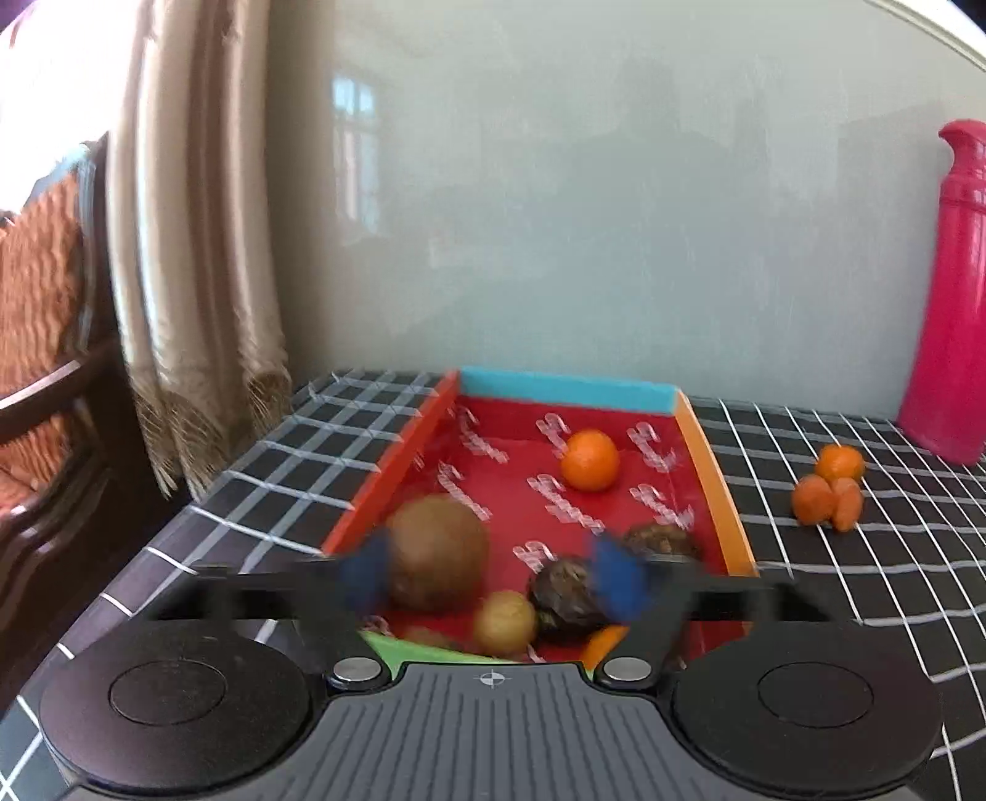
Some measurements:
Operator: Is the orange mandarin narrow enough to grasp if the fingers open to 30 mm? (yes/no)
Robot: no
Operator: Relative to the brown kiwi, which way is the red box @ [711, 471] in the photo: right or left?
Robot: right
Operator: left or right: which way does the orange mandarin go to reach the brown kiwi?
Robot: left
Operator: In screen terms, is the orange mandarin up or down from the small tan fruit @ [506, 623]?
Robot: up
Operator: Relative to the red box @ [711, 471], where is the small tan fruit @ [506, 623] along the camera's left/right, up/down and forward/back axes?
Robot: 113 mm to the left, 57 mm down, 51 mm back
